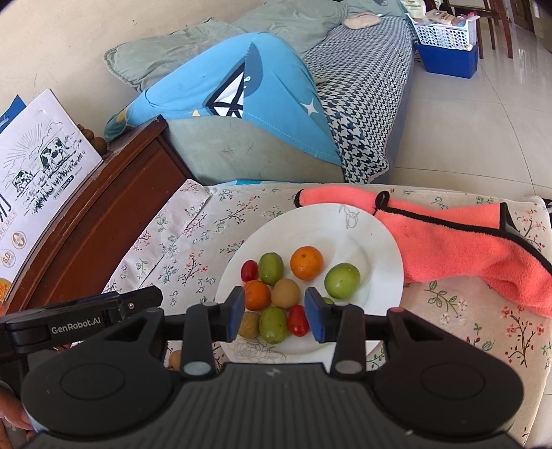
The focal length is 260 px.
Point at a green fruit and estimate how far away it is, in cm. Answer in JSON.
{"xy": [342, 279], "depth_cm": 21.8}
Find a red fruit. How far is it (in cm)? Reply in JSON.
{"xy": [297, 325], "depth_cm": 21.9}
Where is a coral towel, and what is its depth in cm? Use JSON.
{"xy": [476, 240], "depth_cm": 16.3}
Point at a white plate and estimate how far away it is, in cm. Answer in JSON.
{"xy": [344, 232], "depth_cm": 27.4}
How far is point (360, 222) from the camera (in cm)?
26.5
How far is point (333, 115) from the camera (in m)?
0.380
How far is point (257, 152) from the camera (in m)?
0.409
